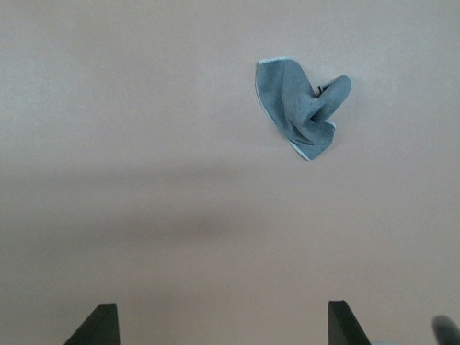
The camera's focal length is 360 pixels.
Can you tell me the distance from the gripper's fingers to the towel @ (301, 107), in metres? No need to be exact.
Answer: 0.40
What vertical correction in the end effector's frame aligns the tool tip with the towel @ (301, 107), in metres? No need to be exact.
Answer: 0.12 up
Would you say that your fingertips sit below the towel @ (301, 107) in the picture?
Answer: yes
